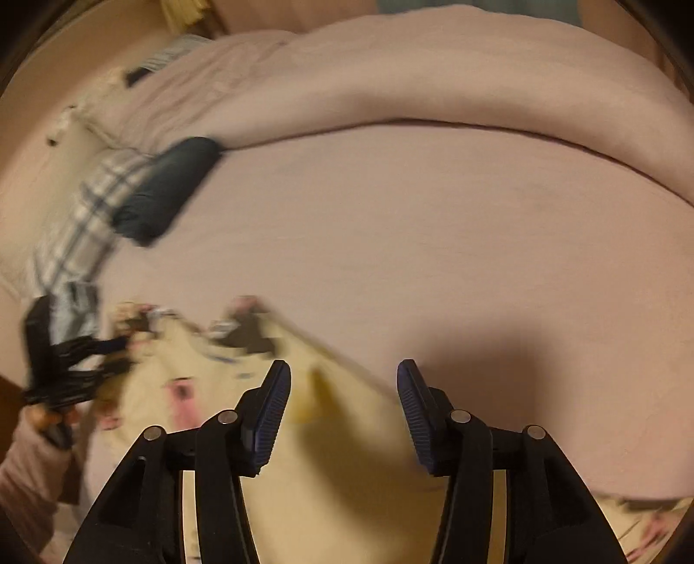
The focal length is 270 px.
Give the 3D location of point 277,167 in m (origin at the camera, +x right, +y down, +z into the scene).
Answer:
(-0.093, -0.177, 0.333)

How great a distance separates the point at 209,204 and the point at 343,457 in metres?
0.380

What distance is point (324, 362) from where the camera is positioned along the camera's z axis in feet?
0.548

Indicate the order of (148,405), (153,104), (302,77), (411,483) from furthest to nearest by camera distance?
(153,104) > (302,77) > (148,405) > (411,483)

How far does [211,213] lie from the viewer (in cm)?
33.3

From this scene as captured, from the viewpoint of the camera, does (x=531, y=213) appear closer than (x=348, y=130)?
Yes

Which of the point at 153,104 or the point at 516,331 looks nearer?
the point at 516,331

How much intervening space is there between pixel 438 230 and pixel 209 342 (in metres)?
0.206

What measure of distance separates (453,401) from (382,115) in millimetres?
326

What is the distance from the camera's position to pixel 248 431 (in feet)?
0.247

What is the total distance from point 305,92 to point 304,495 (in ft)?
1.464

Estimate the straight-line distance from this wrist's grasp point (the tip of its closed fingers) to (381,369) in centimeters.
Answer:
3.2

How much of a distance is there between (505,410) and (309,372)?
0.120 metres

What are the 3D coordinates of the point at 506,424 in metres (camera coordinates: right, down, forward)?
(0.086, 0.068, 0.114)

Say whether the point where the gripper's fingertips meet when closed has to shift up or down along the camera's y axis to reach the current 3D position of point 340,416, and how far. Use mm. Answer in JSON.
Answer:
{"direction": "down", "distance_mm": 33}

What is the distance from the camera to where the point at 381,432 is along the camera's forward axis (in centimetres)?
13.5

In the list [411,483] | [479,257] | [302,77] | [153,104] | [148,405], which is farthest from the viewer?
[153,104]

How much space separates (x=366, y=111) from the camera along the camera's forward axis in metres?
0.289

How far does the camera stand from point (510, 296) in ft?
0.481

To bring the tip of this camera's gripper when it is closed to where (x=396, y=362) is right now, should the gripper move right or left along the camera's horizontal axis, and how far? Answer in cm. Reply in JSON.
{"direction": "right", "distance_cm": 2.9}

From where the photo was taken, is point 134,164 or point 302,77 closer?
point 302,77

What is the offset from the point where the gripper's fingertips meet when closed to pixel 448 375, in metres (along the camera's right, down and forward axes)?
(0.056, 0.007, 0.010)

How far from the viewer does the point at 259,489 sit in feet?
0.448

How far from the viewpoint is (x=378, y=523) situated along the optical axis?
10.9 cm

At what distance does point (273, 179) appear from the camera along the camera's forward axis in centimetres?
31.7

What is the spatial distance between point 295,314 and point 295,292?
0.065 feet

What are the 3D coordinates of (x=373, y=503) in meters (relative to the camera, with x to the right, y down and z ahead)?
(0.015, 0.112, 0.116)
